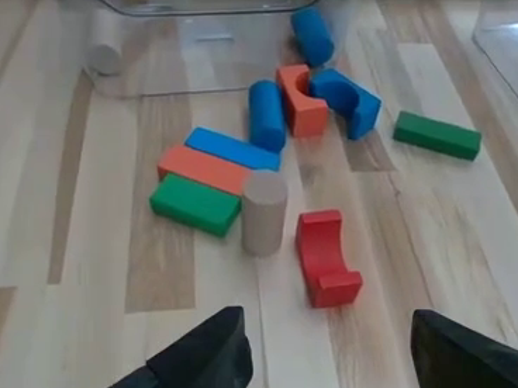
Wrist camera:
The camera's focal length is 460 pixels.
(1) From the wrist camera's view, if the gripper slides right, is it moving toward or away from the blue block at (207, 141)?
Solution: away from
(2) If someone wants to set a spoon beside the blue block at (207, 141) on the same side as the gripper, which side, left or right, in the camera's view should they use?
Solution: right
